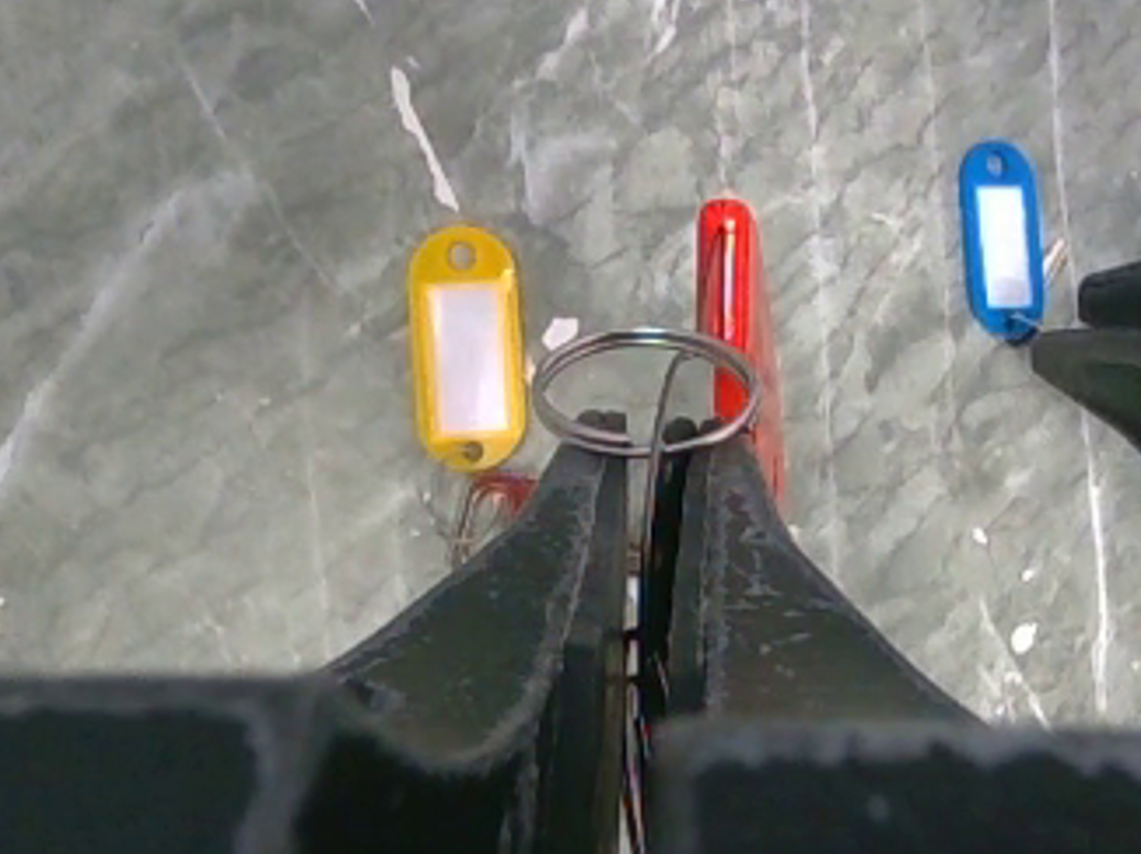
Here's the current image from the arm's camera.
If the red tag at (729, 295)'s image x-coordinate (increasing rightward) were mistakenly reported using the yellow tag at (467, 348)'s, would the value be too large or too small? -> too small
To focus on the yellow tag at (467, 348) instead of the red tag at (729, 295), should a photographer set the lens farther or nearer? -> farther
Leaving out the nearer of the yellow tag at (467, 348) and the red tag at (729, 295) to the camera, is the red tag at (729, 295) the one left? -> no
With image x growing to the right, if the target is the red tag at (729, 295) and the gripper is at the yellow tag at (467, 348), is the error (target x minus gripper x) negative or positive? -> positive
